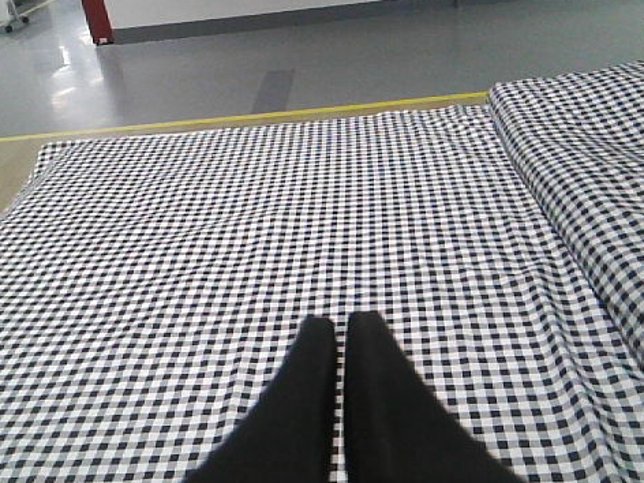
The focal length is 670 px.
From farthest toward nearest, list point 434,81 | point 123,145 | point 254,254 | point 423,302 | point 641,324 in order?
point 434,81, point 123,145, point 254,254, point 423,302, point 641,324

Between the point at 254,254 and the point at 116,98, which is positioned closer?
the point at 254,254

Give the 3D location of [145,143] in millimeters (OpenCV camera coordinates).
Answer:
(-399, -221, 1529)

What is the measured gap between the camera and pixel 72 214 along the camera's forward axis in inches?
49.51

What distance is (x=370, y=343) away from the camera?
0.356ft

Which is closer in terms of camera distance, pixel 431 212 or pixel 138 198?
pixel 431 212

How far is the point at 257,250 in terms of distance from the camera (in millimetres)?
1057

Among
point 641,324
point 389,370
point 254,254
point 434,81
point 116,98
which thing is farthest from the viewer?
point 116,98

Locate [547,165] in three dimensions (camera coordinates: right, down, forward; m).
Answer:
(0.356, -0.119, 1.054)

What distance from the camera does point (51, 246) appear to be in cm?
116.5

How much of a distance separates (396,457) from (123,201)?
1.269m

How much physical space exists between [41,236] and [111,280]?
0.799ft

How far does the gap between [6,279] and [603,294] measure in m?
0.879

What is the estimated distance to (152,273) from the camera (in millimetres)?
1040

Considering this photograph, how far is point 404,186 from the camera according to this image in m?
1.175

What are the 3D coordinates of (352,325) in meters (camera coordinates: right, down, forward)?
(0.005, 0.014, 0.111)

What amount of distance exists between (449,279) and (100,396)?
461 mm

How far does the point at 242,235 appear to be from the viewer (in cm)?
110.7

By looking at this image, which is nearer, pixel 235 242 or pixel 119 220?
pixel 235 242

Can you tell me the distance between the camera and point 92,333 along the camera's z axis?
929 mm

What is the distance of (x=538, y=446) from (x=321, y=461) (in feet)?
2.116

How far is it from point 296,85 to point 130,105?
863mm

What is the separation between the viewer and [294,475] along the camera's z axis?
0.073 metres
